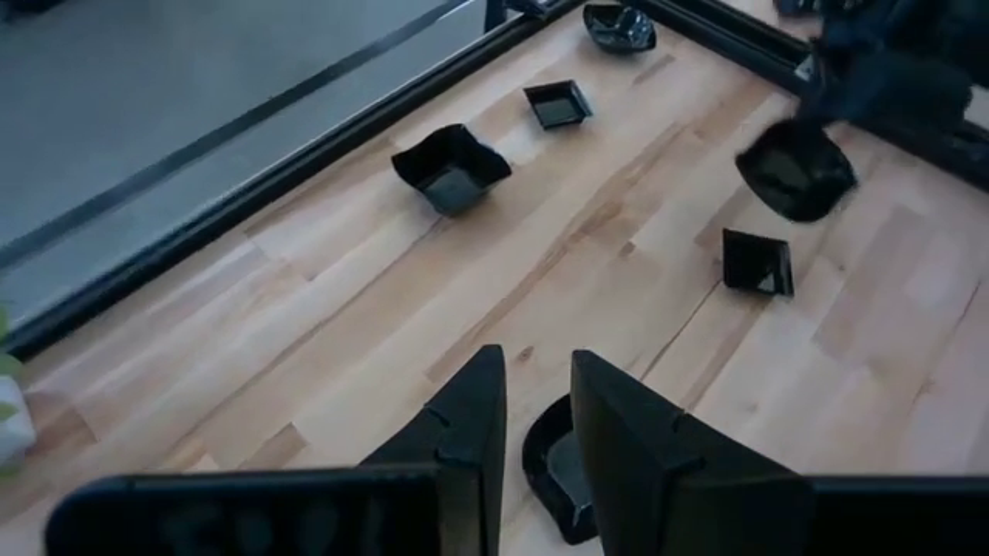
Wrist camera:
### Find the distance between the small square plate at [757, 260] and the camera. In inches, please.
17.8 in.

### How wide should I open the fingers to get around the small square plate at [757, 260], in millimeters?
60 mm.

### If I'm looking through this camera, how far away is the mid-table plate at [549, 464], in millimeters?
359 mm.

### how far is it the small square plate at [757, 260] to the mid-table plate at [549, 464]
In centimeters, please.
26.6 cm.

